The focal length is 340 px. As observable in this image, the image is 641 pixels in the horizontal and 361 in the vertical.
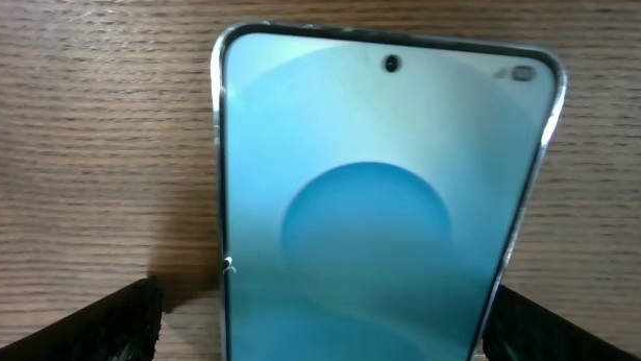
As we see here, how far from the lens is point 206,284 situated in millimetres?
98

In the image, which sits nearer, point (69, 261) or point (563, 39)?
point (563, 39)

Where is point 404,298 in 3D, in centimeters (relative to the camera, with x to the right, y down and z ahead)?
(2.1, 3.0, 8.4)

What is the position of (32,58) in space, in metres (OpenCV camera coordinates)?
(-0.065, -0.028, 0.076)

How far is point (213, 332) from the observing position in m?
0.104

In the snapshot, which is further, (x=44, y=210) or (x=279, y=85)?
(x=44, y=210)

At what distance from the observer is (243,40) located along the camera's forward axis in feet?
0.212

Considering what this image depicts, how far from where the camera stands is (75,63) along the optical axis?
0.252 feet

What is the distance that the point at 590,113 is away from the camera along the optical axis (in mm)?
80

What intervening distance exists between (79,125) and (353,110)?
66 millimetres

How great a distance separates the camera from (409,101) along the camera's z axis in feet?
0.223

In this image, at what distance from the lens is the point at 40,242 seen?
0.306 feet

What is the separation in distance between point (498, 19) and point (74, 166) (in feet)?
0.351

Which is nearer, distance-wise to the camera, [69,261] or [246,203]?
[246,203]

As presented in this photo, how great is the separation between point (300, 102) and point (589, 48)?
6.7 cm

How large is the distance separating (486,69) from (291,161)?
4.3 cm

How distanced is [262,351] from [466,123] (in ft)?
0.253

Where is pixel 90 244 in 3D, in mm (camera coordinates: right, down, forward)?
(-64, 18, 94)

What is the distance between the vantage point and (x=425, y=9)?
0.072 m

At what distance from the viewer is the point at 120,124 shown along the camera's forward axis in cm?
8.2

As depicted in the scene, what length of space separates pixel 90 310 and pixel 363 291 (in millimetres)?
61
